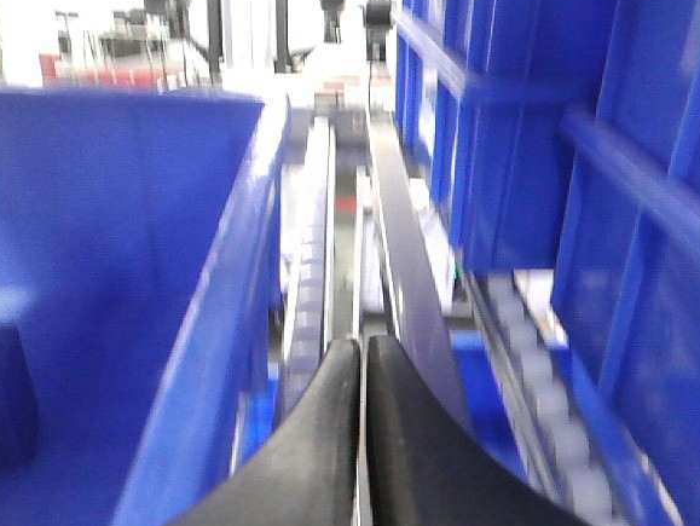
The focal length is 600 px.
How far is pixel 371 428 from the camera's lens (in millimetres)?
94

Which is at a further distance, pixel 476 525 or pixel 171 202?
pixel 171 202

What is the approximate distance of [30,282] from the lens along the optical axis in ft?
1.62

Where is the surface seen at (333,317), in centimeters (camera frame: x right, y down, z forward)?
(-1.6, 5.2, 57.5)

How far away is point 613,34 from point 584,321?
0.667 feet

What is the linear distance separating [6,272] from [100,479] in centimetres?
22.8

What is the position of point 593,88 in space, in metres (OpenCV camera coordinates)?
(0.183, -0.132, 0.446)

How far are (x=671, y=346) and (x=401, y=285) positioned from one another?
0.657ft

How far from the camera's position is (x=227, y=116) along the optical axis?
434 millimetres

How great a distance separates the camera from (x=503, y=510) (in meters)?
0.07

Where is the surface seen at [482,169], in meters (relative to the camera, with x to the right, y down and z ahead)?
(0.110, -0.077, 0.488)

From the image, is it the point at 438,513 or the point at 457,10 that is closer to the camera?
the point at 438,513

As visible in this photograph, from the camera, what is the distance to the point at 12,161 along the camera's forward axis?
1.461ft

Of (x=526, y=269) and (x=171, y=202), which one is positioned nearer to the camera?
(x=171, y=202)

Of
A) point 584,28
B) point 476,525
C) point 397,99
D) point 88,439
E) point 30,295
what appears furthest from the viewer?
point 397,99

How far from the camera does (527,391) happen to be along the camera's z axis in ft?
1.44

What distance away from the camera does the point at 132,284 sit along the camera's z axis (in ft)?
1.63

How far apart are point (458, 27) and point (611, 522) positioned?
42.5cm

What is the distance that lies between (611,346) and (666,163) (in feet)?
0.40

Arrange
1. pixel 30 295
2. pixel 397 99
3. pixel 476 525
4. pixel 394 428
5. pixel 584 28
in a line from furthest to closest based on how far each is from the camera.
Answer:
pixel 397 99 > pixel 30 295 > pixel 584 28 > pixel 394 428 > pixel 476 525

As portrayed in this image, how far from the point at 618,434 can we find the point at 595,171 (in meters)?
0.18

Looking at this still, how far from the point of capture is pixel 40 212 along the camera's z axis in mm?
466

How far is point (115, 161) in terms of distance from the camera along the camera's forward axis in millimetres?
448
